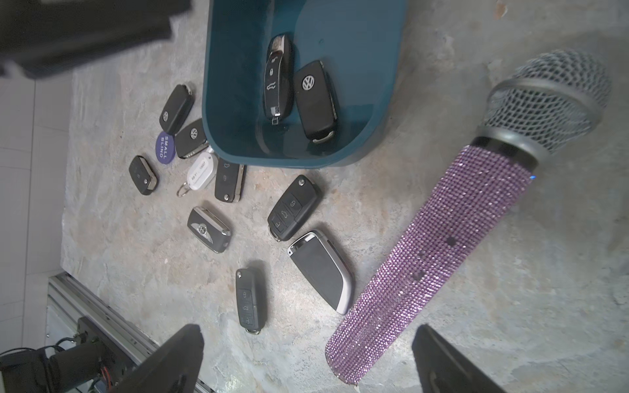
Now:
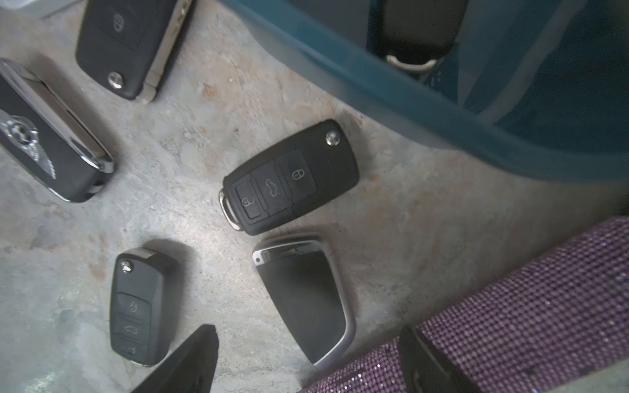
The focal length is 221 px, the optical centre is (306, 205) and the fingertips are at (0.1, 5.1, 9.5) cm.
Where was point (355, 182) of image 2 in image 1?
[321, 197]
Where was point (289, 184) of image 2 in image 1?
[290, 209]
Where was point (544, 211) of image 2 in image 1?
[439, 166]
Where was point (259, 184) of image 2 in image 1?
[279, 214]
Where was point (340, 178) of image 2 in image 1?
[310, 197]
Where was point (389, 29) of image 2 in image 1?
[307, 131]
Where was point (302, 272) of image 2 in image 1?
[311, 252]
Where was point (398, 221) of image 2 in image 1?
[356, 208]
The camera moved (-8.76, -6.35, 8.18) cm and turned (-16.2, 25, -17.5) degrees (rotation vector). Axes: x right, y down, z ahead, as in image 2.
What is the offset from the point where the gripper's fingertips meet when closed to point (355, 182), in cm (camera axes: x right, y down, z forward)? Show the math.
Match in image 1: (321, 197)
Lens distortion: small
Corrected for the turn = (321, 197) rotated by (16.2, -25, 17.5) degrees = (232, 119)
Parallax in x = 232 - 355 = -123 px
Pixels from centre = 232 - 306 = -74 px
Depth = (focal length * move right - pixels from centre * move ahead) / parallax = (221 * (-8.76) - (-74) * 8.18) / (-123) = (-1935.96 - (-605.32)) / (-123) = -1330.64 / (-123) = 10.8 cm
Right of the camera: about 2.5 cm
Down from the camera: about -1.0 cm
Offset = (right, down, depth) - fingertips = (2.5, -1.0, 10.8) - (0.1, 5.1, 9.5) = (2.4, -6.1, 1.3) cm
Between the fingers? no
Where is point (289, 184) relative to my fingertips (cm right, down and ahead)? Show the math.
Match in image 1: (290, 209)
Lens distortion: small
Corrected for the turn = (290, 209) rotated by (16.2, -25, 17.5) degrees = (191, 118)
Parallax in x = 191 - 289 = -98 px
Pixels from centre = 191 - 306 = -115 px
Depth = (focal length * move right - pixels from centre * move ahead) / parallax = (221 * (-8.76) - (-115) * 8.18) / (-98) = (-1935.96 - (-940.7)) / (-98) = -995.26 / (-98) = 10.2 cm
Right of the camera = (x - centre x) * depth / focal length = (289 - 306) * 10.2 / 221 = -0.8 cm
Down from the camera = (y - centre y) * depth / focal length = (184 - 205) * 10.2 / 221 = -1.0 cm
Offset = (right, down, depth) - fingertips = (-0.8, -1.0, 10.2) - (0.1, 5.1, 9.5) = (-0.9, -6.1, 0.7) cm
Between the fingers? no
